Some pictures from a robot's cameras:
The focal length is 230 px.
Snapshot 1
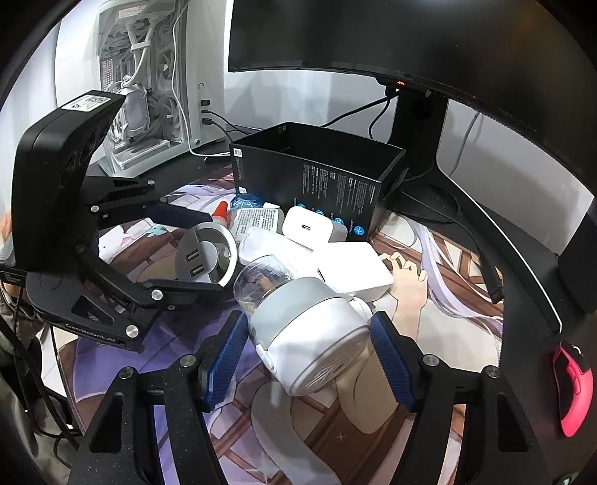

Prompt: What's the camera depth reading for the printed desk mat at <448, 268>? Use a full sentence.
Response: From the viewpoint of this photo, the printed desk mat at <448, 268> is 21.0 cm away.

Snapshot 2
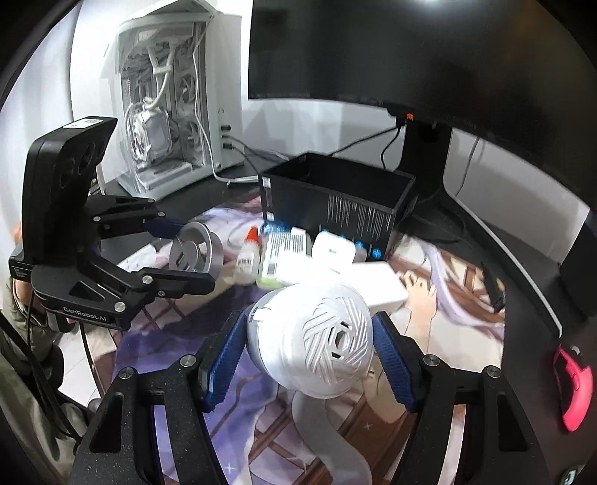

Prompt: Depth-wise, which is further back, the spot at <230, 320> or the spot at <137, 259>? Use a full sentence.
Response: For the spot at <230, 320> versus the spot at <137, 259>, the deeper object is the spot at <137, 259>.

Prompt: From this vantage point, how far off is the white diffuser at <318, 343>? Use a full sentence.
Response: The z-distance from the camera to the white diffuser at <318, 343> is 9.1 cm.

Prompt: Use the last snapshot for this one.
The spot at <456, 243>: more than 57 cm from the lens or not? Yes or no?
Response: No.

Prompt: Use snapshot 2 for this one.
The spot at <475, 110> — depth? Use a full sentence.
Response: Measured from the camera, the spot at <475, 110> is 16.7 cm away.

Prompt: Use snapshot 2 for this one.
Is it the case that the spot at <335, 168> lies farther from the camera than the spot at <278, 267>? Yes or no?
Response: Yes.

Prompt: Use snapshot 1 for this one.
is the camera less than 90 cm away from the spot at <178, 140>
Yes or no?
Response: Yes.

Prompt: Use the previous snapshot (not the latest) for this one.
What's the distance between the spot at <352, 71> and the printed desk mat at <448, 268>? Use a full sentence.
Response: The vector from the spot at <352, 71> to the printed desk mat at <448, 268> has a length of 25.7 cm.

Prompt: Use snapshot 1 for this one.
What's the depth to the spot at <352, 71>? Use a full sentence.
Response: Seen from the camera, the spot at <352, 71> lies at a depth of 20.6 cm.

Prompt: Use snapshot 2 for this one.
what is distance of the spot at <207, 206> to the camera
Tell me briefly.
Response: The scene depth at the spot at <207, 206> is 35.8 cm.

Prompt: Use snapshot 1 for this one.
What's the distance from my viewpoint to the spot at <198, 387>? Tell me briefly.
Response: The spot at <198, 387> sits 6.4 cm from the camera.

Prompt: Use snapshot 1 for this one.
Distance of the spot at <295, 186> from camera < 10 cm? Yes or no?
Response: No.

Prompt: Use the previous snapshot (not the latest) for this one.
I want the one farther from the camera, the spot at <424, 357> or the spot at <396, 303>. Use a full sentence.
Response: Comparing how far the spot at <424, 357> and the spot at <396, 303> are from the camera, the farther is the spot at <396, 303>.

